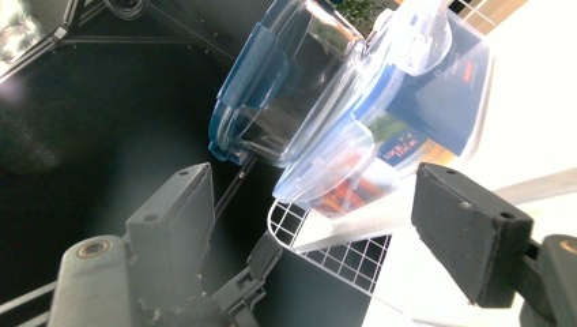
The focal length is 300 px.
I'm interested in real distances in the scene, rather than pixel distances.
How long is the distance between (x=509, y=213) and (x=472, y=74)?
14.2cm

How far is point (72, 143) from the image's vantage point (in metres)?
1.240

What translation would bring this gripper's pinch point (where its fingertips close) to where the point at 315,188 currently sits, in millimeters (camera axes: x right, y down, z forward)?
(13, 14, 127)

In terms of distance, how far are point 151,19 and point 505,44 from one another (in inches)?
65.03

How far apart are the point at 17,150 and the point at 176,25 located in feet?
2.860

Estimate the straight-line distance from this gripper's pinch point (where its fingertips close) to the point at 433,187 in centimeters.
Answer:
4.3

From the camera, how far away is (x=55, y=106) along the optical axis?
1252 mm

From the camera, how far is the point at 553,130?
0.119 m

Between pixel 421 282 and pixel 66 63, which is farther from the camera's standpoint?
pixel 66 63

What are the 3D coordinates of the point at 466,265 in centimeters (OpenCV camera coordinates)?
(4.5, 2.6, 7.4)

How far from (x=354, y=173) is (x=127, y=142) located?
53.56 inches

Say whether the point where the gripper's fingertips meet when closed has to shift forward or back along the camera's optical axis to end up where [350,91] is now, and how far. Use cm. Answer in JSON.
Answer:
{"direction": "forward", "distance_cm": 7.1}

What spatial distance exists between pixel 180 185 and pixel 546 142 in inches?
5.53

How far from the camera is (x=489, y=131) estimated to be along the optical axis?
0.513 feet

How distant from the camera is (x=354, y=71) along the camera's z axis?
0.194 metres

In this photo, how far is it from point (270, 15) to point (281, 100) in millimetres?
51

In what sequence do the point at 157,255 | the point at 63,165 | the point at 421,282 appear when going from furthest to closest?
the point at 63,165 > the point at 421,282 > the point at 157,255

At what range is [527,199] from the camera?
0.407 ft

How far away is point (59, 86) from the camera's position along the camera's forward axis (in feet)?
4.190

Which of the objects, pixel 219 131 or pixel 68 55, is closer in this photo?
pixel 219 131

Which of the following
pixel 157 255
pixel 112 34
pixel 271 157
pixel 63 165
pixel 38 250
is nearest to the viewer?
pixel 157 255

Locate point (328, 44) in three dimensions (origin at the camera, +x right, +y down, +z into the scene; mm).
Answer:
(27, -79, 196)

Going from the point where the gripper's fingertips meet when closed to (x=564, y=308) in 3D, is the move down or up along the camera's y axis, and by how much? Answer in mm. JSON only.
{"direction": "down", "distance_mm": 18}

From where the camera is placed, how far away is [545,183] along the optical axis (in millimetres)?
114

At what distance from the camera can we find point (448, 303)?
0.353 m

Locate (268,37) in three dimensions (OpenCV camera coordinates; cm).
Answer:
(-1.1, -7.2, 16.9)
